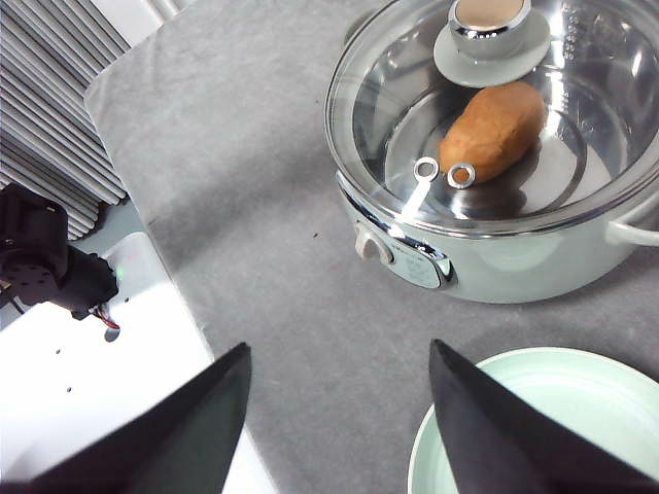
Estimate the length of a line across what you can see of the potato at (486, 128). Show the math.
Physical span ~ 5.8 cm
Opposite edges: (464, 112), (522, 155)
Apparent span = sqrt((522 - 464)**2 + (155 - 112)**2) = 72 px
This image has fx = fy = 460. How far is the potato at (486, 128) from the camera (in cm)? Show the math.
Depth = focal length * physical span / apparent span = 460 * 5.8 / 72 = 37.1 cm
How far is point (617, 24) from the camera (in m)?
0.330
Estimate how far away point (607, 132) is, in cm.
36.8
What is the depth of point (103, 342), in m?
0.500
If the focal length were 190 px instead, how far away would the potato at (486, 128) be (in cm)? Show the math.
Depth = focal length * physical span / apparent span = 190 * 5.8 / 72 = 15.3 cm
